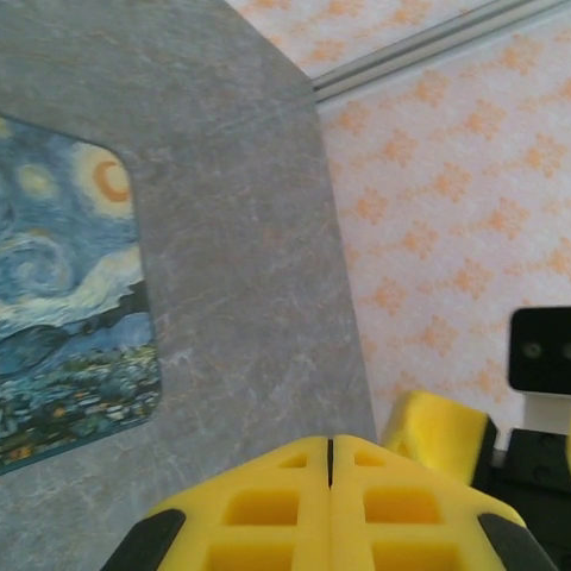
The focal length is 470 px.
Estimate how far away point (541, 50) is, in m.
0.613
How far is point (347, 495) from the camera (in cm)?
6.8
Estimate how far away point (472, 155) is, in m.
0.653
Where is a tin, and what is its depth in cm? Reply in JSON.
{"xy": [32, 321], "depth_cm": 17.0}
